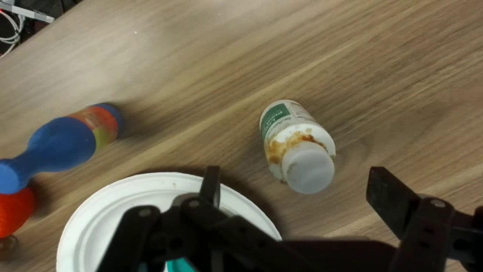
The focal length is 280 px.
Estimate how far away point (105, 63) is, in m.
0.22
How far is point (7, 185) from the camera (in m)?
0.13
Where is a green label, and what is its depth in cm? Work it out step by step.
Location: (274, 117)
Opposite edges: (260, 131), (285, 106)
Apparent size = sqrt((285 - 260)^2 + (131 - 106)^2) = 35 px
Physical size ≈ 2.6 cm
Distance = focal length * physical size / apparent size = 280 * 2.6 / 35 = 20.8 cm
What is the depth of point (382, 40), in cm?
21.8
